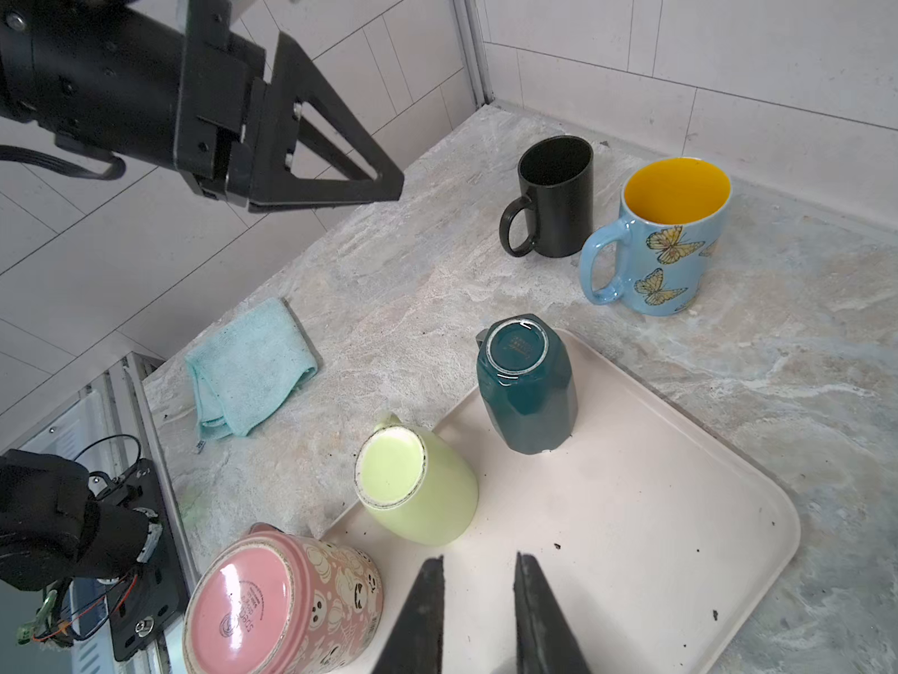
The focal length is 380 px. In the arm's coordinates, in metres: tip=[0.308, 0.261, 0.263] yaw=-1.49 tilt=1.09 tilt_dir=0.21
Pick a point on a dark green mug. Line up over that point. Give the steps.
Dark green mug: at (525, 391)
Spot straight below the gripper: (550, 622)
Gap right in the picture ≈ 0.004 m
Gap up in the picture ≈ 0.128 m
Picture right, in the arm's axes = (cos(yaw), sin(yaw)) = (cos(-1.49), sin(-1.49)) = (0.081, -0.997)
Picture up, in the arm's axes = (-sin(yaw), cos(yaw)) = (0.997, 0.081)
Move = gap right × picture right + gap up × picture up = 0.004 × (0.081, -0.997) + 0.128 × (0.997, 0.081) = (0.128, 0.006) m
New position = tip + move = (0.308, 0.261) + (0.128, 0.006) = (0.436, 0.267) m
Length of the move = √(0.128² + 0.006²) = 0.128 m
Lined up to begin with (within 0.02 m)? 0.128 ≥ 0.02, so no
